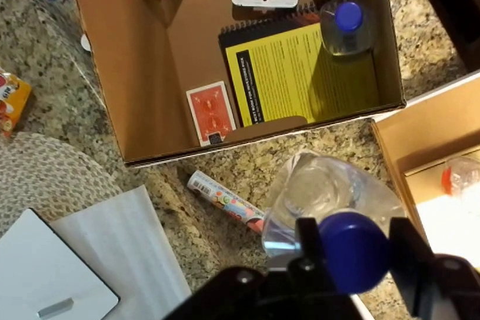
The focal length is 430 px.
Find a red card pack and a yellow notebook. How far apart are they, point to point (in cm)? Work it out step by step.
Red card pack: at (212, 112), depth ≈ 69.5 cm
Yellow notebook: at (282, 71), depth ≈ 64.4 cm
Difference across the image ≈ 12.3 cm
Depth difference = 69.5 - 64.4 = 5.1 cm
Distance = sqrt(difference across the image^2 + depth difference^2) = sqrt(12.3^2 + 5.1^2) = 13.3 cm
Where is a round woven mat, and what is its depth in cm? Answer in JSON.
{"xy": [17, 188], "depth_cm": 66.3}
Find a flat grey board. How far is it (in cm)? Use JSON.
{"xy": [26, 306], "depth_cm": 69.4}
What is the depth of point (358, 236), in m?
0.163
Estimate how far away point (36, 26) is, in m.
0.613
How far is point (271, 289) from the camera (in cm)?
12.5
